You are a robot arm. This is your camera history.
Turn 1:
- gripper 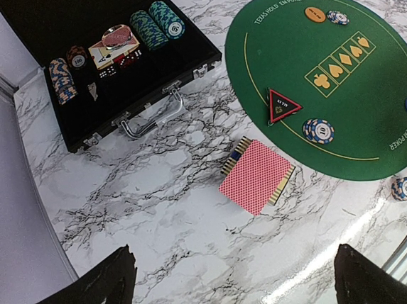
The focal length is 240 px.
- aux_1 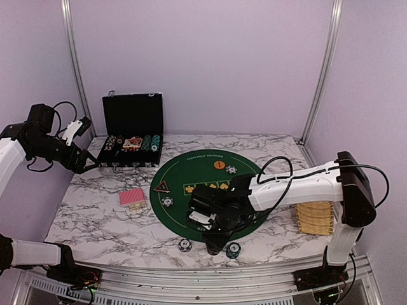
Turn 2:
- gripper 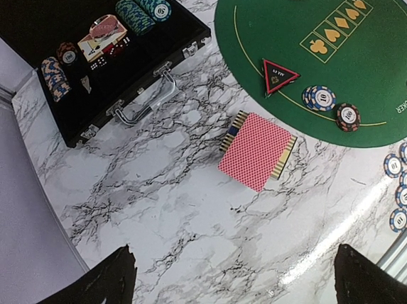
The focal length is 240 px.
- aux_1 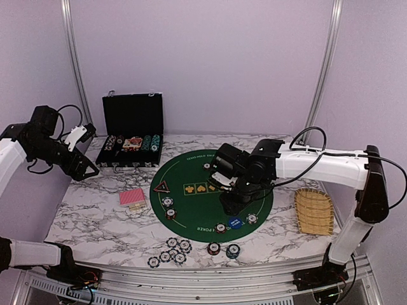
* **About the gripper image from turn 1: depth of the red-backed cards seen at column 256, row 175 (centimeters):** 31.6
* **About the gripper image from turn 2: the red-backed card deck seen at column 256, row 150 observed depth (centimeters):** 30.4
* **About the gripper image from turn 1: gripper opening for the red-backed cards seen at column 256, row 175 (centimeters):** 6.3
